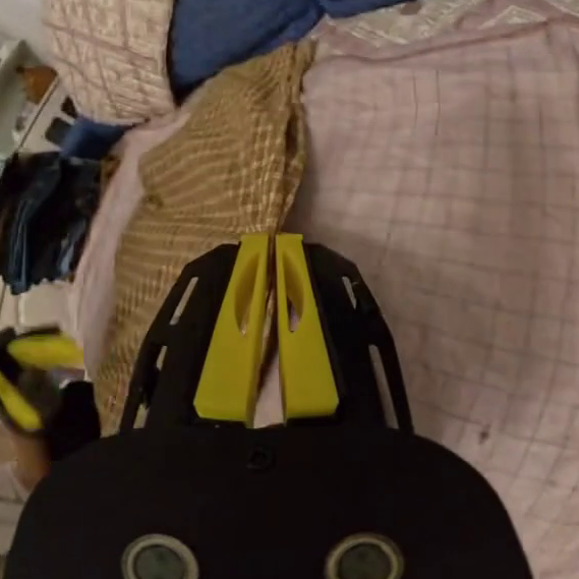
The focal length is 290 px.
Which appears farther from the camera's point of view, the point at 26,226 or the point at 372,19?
the point at 26,226

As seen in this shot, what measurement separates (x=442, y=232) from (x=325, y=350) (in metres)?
0.135

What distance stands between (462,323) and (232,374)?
0.453 ft

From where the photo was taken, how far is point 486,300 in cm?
14.2

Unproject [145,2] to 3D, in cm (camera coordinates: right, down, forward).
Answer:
(-25.6, -48.3, 28.8)

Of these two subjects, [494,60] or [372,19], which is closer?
[494,60]

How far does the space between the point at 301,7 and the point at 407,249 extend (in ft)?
1.360

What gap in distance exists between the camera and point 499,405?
126 millimetres

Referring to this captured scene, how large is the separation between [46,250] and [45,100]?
1.095 meters

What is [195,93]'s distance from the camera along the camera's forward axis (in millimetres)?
502

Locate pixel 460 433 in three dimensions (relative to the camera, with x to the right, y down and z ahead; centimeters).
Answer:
(9.4, 8.4, 13.6)

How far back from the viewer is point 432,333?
0.159 m

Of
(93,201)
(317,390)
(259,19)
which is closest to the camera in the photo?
(317,390)

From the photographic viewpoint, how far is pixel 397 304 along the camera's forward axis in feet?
0.582

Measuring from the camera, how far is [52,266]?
0.767 meters

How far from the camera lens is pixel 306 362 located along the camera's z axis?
7.4 centimetres

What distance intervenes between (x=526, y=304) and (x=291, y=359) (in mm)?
139

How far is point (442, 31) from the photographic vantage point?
0.182 metres

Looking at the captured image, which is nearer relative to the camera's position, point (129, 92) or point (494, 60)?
point (494, 60)

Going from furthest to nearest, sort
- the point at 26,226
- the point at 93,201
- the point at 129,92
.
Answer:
the point at 93,201 > the point at 26,226 > the point at 129,92

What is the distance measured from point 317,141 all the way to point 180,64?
16.12 inches

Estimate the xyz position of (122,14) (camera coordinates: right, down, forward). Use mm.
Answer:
(-331, -514, 322)

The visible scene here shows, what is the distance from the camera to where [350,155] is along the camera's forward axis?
22.1 cm
